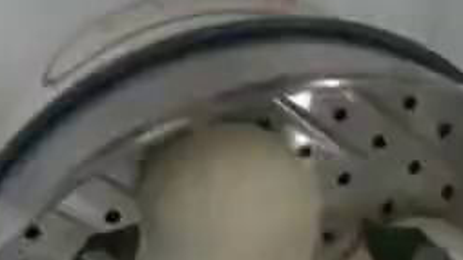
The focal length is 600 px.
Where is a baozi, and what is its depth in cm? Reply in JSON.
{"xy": [226, 199], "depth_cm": 21.7}
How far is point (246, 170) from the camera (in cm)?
22.0
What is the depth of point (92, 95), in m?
0.222
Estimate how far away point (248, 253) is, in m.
0.220
